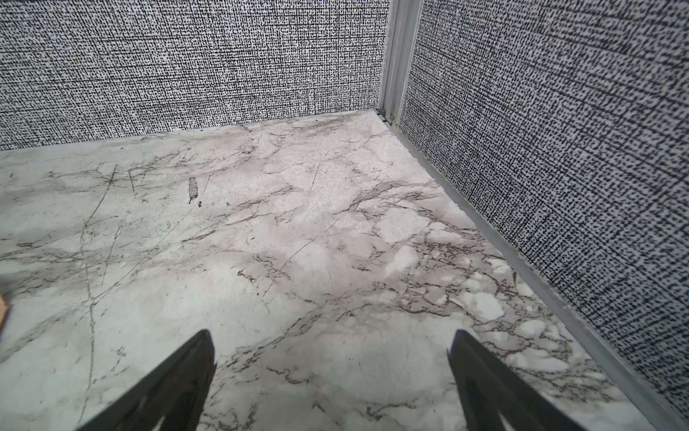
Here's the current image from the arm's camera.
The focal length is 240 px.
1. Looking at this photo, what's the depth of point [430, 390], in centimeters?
15.4 cm.
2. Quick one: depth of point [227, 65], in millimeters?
356 mm.
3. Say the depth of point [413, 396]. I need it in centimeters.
15.2 cm.
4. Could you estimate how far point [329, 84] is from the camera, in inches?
15.9 in.
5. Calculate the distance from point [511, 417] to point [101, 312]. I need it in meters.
0.260 m.
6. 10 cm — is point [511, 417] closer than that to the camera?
Yes.
